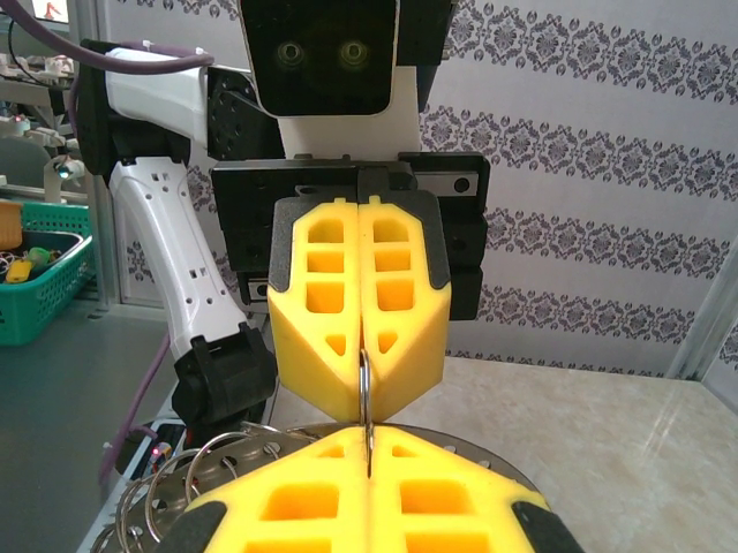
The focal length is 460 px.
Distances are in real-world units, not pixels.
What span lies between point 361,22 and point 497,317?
2.348ft

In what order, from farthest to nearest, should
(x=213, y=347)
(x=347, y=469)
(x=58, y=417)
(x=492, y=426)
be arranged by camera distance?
1. (x=492, y=426)
2. (x=58, y=417)
3. (x=213, y=347)
4. (x=347, y=469)

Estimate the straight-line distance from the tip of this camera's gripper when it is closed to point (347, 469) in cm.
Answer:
2.1

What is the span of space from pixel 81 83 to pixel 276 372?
317 millimetres

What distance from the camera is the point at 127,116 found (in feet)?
1.34

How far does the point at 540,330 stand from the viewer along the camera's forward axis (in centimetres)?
80.1

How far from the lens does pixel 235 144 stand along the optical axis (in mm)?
272

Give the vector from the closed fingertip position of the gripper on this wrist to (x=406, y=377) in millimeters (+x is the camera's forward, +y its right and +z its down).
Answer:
(21, 9, -11)

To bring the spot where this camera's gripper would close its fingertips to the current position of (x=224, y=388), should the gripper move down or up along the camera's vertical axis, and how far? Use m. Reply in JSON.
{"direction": "down", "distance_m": 0.059}

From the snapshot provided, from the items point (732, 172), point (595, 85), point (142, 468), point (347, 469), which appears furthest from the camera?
point (732, 172)

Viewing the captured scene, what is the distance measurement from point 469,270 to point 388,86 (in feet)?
0.26

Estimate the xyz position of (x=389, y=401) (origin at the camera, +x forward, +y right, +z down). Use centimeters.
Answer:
(11.2, 0.5, 3.0)

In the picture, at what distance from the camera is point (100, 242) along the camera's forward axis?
686 mm

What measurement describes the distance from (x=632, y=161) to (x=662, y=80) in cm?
11.5

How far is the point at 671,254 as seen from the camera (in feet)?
2.45

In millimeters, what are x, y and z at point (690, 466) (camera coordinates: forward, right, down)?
(576, 412, 237)

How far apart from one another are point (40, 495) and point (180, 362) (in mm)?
179

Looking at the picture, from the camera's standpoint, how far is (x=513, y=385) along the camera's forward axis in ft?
2.25

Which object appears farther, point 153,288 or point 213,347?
point 153,288

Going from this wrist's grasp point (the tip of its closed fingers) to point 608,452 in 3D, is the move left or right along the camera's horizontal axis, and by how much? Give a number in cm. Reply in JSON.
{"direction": "right", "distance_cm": 30.7}

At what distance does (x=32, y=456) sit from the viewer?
0.45 meters

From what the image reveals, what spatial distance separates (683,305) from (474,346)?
37.2cm

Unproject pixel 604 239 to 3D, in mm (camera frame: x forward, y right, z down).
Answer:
(733, 383, -69)

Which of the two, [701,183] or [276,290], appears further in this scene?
[701,183]

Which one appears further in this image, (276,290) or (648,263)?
(648,263)

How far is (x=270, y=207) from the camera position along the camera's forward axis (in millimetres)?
163

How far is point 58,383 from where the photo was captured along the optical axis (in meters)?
0.54
